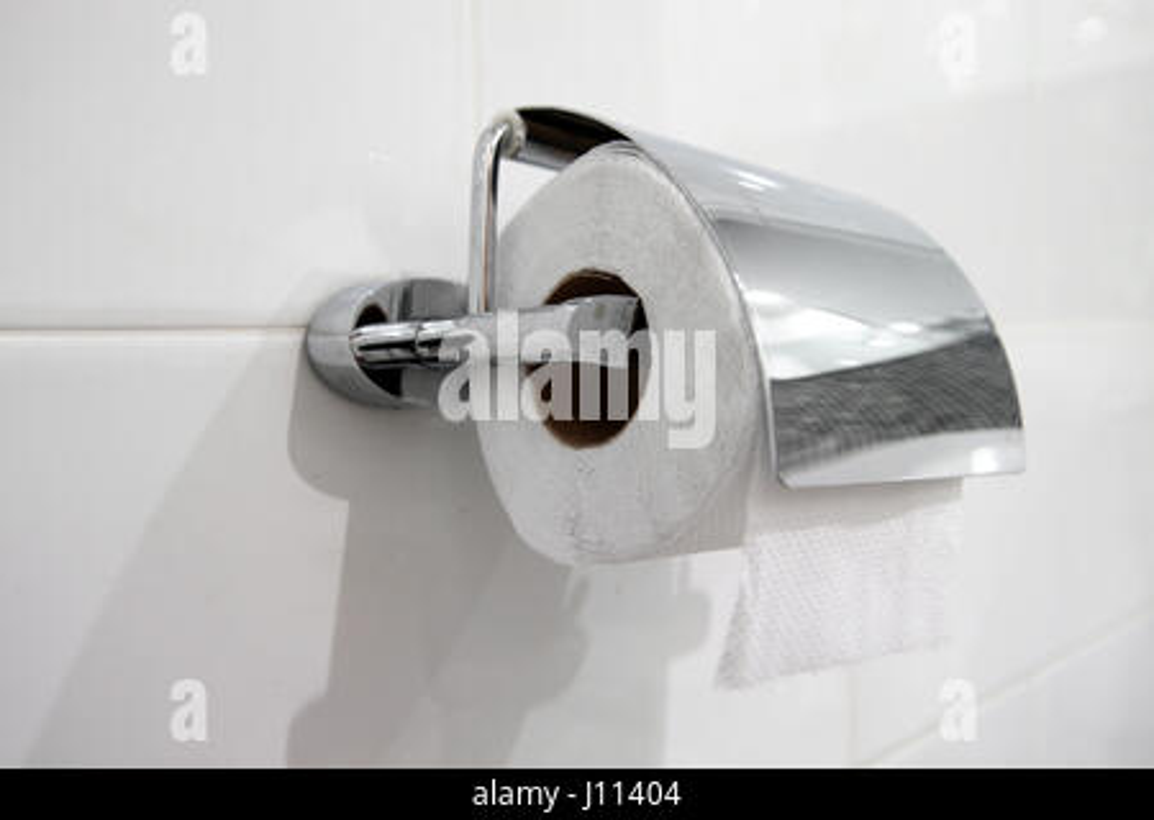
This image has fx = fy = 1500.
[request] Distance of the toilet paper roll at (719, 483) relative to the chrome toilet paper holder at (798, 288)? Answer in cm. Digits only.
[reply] 5.2
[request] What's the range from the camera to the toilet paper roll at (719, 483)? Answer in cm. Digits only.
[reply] 37.0
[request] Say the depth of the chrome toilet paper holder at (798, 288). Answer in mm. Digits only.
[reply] 369
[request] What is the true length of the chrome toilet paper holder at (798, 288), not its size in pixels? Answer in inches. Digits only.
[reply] 6.9
